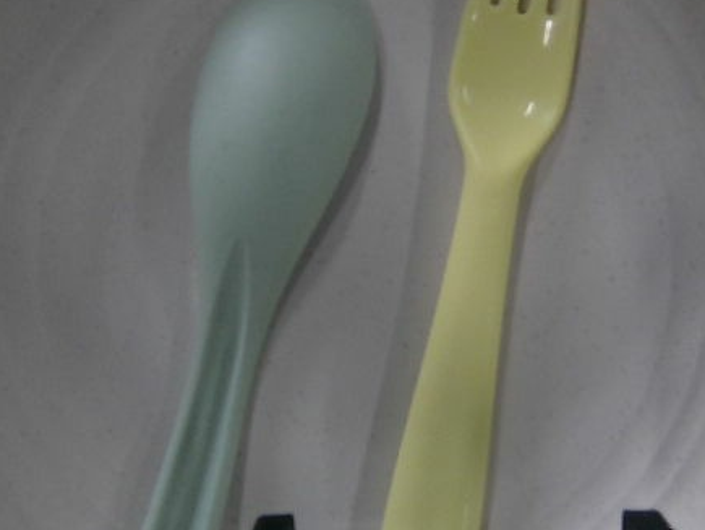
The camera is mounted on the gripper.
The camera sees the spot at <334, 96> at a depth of 160 millimetres.
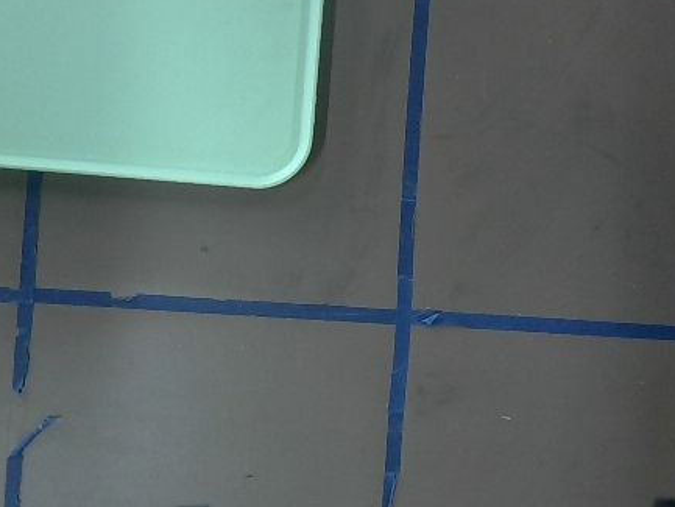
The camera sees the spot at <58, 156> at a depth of 480 millimetres.
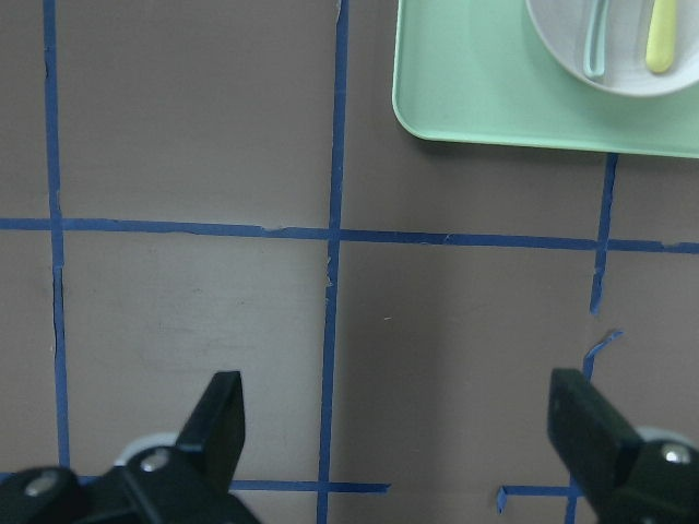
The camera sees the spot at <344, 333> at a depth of 462 millimetres.
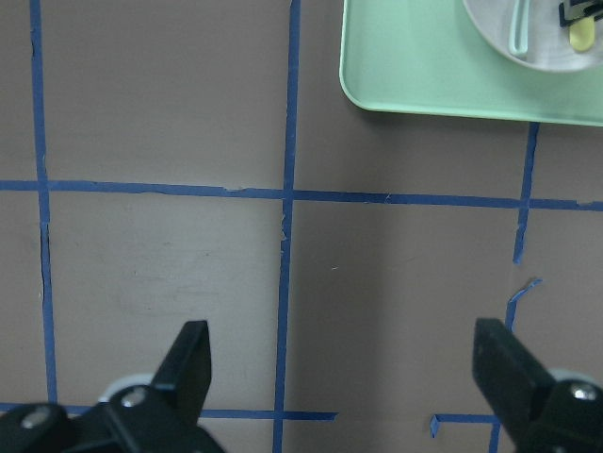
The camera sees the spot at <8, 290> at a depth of 446 millimetres.
